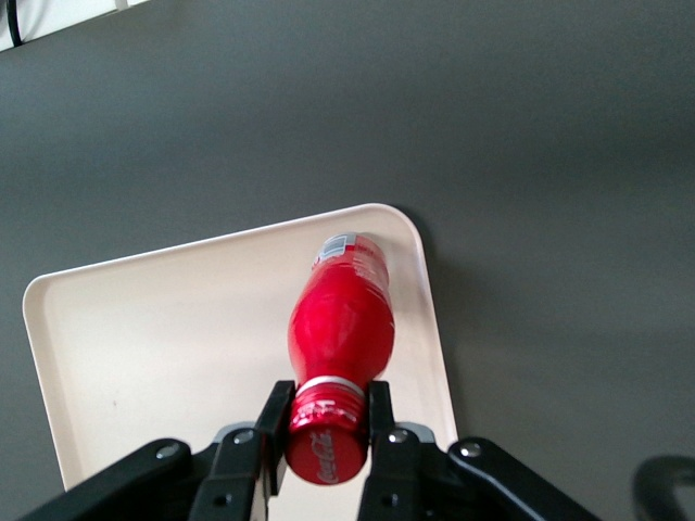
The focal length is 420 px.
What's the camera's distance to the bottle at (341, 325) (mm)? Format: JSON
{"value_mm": 157}

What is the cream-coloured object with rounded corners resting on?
It is resting on a dark grey surface.

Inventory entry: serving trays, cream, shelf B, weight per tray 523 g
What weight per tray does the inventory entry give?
523 g

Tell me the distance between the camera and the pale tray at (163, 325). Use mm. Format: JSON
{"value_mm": 346}

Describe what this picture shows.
A black two-fingered gripper holds a red Coca-Cola bottle by its cap end over a cream-coloured tray on a dark grey surface.

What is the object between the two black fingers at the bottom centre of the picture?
It is a red Coca-Cola bottle.

